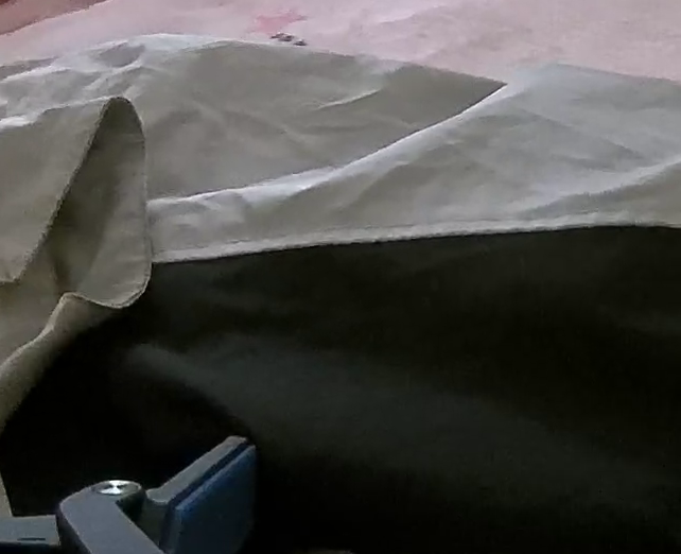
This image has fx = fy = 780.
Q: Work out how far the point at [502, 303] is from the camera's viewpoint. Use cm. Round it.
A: 17 cm from the camera.
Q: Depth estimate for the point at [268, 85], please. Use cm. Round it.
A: About 30 cm.
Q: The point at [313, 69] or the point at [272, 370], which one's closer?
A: The point at [272, 370], it seems.
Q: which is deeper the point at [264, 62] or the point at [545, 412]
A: The point at [264, 62].
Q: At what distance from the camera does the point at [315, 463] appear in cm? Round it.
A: I'd say 15 cm.
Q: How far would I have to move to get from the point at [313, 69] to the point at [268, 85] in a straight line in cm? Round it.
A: The distance is about 2 cm.
